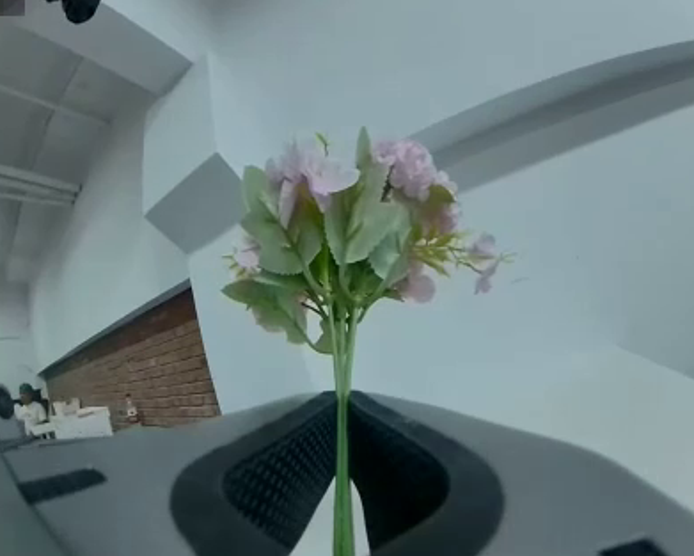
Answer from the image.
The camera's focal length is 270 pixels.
[request] Can the camera see the flowers right now? Reply YES or NO.
[reply] YES.
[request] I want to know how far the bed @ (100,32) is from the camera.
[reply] Not in view.
[request] In this picture, how far from the camera is the spot at pixel (256,174)?
[reply] Roughly 12.4 centimetres.
[request] camera to the spot at pixel (446,150) distance pls
[reply] Roughly 71.3 centimetres.
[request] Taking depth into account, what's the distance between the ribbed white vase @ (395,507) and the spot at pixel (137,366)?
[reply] Can't see any ribbed white vase.
